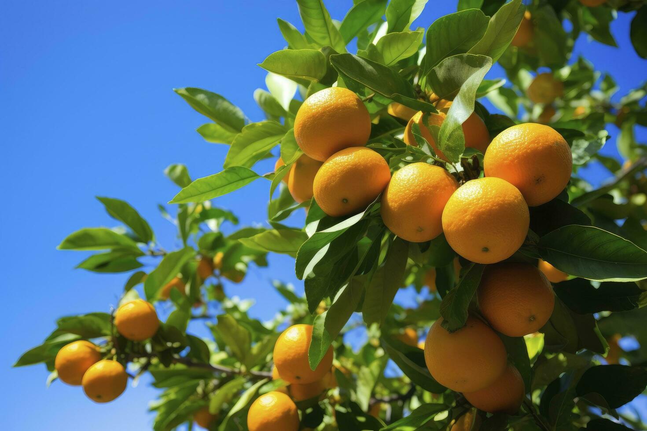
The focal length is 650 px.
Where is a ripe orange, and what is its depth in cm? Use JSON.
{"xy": [486, 220], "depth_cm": 49.8}
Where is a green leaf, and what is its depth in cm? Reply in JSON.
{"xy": [464, 100], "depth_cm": 53.4}
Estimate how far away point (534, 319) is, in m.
0.549
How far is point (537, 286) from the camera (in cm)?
55.5
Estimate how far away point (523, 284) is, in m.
0.554
